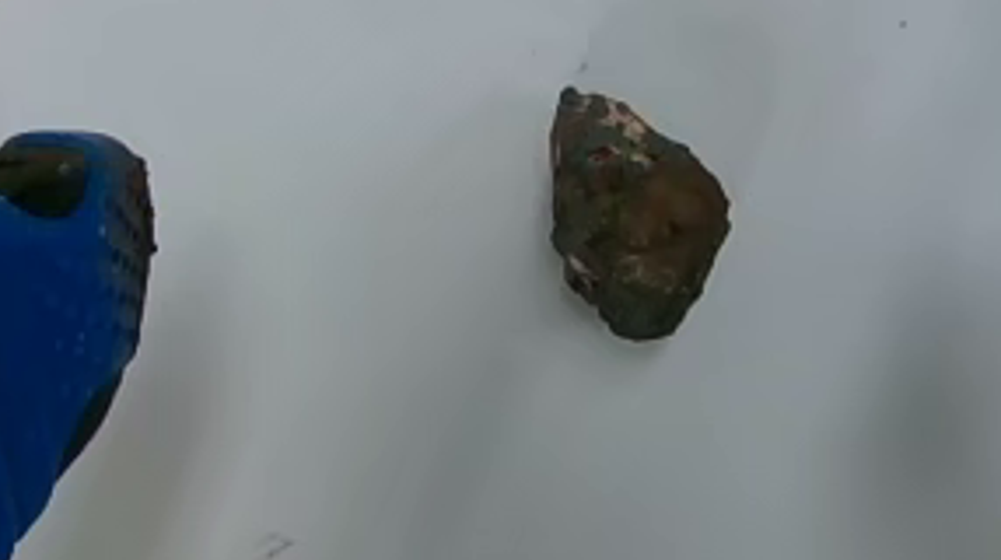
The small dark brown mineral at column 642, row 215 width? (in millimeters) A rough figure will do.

19 millimeters

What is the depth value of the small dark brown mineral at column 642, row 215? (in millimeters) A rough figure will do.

144 millimeters

